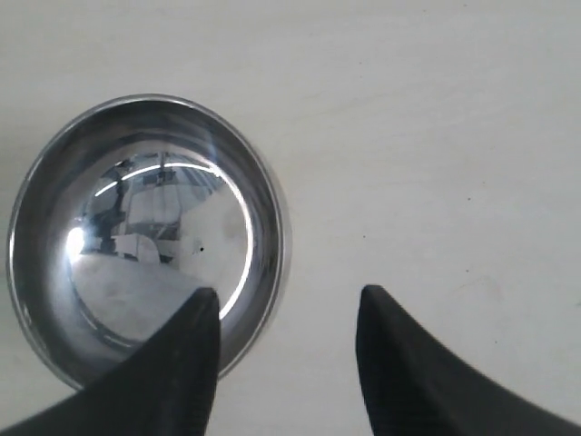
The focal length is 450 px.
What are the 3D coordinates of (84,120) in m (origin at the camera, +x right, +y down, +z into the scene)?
(-0.098, -0.038, 0.217)

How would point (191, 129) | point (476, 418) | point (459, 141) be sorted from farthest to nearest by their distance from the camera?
point (459, 141)
point (191, 129)
point (476, 418)

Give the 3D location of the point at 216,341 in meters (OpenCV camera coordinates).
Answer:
(-0.017, 0.033, 0.105)

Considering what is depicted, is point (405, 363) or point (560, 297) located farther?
point (560, 297)

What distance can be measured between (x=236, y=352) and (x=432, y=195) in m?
0.126

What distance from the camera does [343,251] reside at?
0.244 m

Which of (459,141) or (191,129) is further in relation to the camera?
(459,141)

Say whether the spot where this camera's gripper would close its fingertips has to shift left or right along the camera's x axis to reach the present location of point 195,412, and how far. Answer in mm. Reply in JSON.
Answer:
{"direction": "left", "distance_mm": 18}

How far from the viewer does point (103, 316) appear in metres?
0.236

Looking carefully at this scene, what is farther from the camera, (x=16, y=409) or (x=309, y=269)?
(x=16, y=409)

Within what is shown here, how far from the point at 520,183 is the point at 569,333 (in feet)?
0.247

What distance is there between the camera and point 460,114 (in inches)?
9.26

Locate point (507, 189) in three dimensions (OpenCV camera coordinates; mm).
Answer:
(110, -5, 227)

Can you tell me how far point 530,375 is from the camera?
218mm

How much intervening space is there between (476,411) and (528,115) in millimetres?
201

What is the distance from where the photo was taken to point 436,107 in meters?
0.239

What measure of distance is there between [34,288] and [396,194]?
0.641 ft

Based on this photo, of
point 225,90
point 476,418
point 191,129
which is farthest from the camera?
point 225,90

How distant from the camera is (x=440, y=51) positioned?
240mm

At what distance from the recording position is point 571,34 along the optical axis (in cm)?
22.6

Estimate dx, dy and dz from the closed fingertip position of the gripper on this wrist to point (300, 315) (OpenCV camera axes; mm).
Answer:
(7, 32, 127)

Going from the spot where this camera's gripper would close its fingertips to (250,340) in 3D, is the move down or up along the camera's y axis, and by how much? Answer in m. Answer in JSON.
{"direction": "down", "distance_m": 0.031}

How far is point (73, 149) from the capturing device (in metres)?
0.222

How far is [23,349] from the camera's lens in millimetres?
288

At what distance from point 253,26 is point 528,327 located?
220mm

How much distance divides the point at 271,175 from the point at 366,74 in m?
0.077

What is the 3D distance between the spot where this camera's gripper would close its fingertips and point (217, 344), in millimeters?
21
